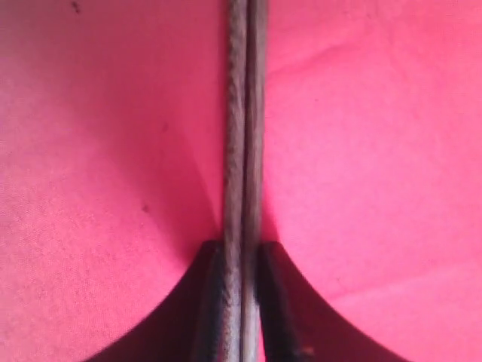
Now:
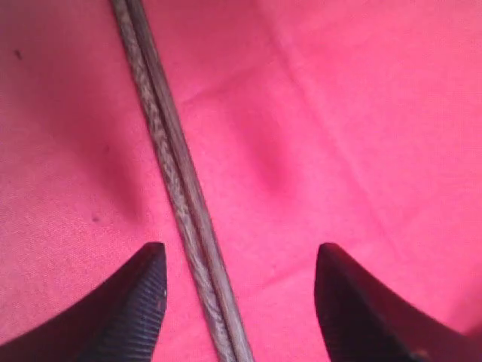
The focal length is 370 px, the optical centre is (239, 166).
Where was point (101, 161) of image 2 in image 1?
[160, 142]
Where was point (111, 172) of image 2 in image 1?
[169, 156]
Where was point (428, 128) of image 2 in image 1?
out of view
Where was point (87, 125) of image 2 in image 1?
[149, 100]
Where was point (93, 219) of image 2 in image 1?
[143, 208]
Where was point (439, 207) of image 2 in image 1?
out of view
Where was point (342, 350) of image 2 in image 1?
on the gripper
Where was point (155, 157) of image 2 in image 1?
[221, 144]
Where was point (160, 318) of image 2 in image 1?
on the gripper
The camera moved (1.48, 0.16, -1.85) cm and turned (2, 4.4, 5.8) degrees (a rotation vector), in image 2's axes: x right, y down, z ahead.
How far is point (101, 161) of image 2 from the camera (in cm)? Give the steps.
Same point in image 1: (160, 142)
Lens distortion: small
Corrected for the turn = (160, 142) rotated by (-2, -4.4, -5.8) degrees = (128, 164)
Disparity in x = 128 - 101 = 27 px
Pixels from centre = 128 - 239 = -111 px
Depth = (focal length * move right - pixels from centre * move ahead) / disparity = (370 * 1.48 - (-111) * (-1.85)) / 27 = (547.6 - 205.35) / 27 = 342.25 / 27 = 12.7 cm
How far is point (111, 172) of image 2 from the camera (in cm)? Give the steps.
Same point in image 1: (169, 156)
Lens distortion: small
Corrected for the turn = (169, 156) rotated by (-2, -4.4, -5.8) degrees = (139, 178)
Disparity in x = 139 - 111 = 28 px
Pixels from centre = 139 - 239 = -100 px
Depth = (focal length * move right - pixels from centre * move ahead) / disparity = (370 * 1.48 - (-100) * (-1.85)) / 28 = (547.6 - 185) / 28 = 362.6 / 28 = 13.0 cm
